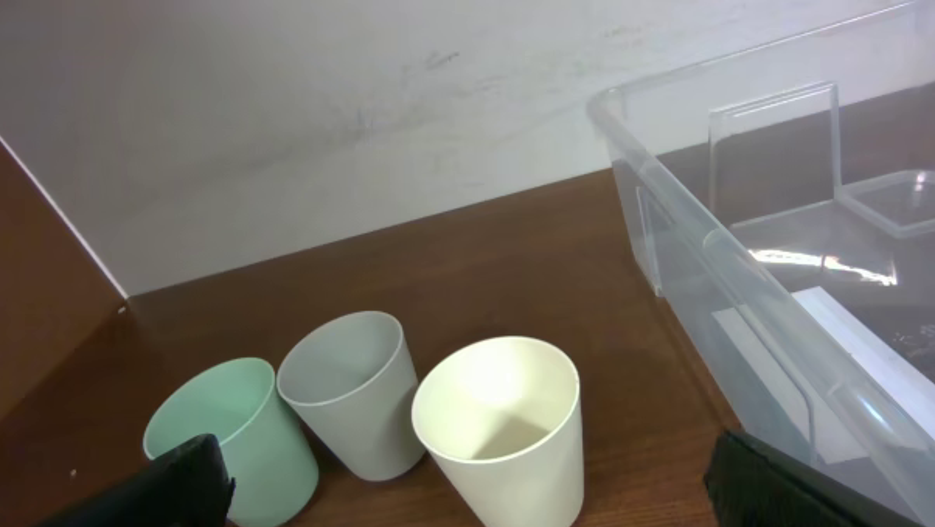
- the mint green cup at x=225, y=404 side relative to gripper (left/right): Left.
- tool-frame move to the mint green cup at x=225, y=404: Left by 16 cm, then down by 14 cm, then forward by 19 cm.
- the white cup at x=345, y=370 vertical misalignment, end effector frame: Down by 13 cm.
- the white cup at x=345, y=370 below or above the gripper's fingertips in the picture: Above.
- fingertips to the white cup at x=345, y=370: 25 cm.
